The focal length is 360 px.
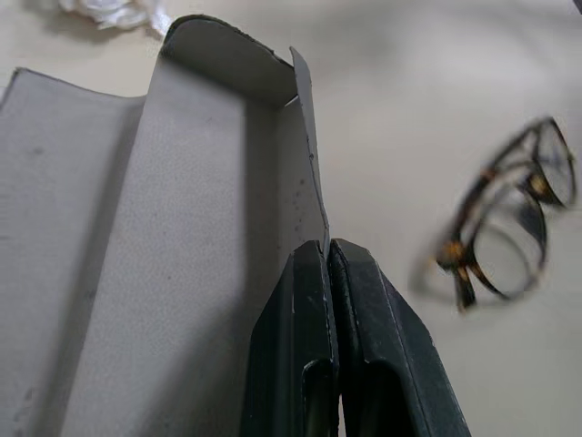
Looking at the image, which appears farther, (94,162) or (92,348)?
(94,162)

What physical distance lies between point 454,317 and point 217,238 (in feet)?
0.339

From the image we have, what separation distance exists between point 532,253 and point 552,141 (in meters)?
0.085

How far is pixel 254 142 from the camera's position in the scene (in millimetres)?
141

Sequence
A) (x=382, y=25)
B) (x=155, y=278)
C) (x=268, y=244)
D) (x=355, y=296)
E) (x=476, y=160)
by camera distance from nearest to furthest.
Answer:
1. (x=355, y=296)
2. (x=155, y=278)
3. (x=268, y=244)
4. (x=476, y=160)
5. (x=382, y=25)

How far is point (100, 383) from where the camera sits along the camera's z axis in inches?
3.12

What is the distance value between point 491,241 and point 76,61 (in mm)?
240

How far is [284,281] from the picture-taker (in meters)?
0.072

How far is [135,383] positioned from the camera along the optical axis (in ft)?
0.264

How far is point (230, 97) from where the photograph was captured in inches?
5.54

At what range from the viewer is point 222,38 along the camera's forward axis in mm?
123

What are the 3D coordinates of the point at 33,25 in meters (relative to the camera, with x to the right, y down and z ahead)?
(-0.155, -0.117, 0.213)

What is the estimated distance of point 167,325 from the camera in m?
0.089

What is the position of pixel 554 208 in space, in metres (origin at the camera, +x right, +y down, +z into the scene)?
(0.137, -0.006, 0.184)

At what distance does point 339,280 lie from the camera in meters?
0.073

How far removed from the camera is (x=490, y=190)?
0.185 metres

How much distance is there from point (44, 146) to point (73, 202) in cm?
2.8

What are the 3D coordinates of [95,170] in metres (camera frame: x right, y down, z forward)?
(-0.066, -0.017, 0.121)

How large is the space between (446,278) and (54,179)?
15.5 cm

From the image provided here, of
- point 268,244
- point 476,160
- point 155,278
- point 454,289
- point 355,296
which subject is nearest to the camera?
point 355,296

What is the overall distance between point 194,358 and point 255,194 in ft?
0.202

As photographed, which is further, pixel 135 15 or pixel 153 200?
pixel 135 15

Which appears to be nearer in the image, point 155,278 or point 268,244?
point 155,278
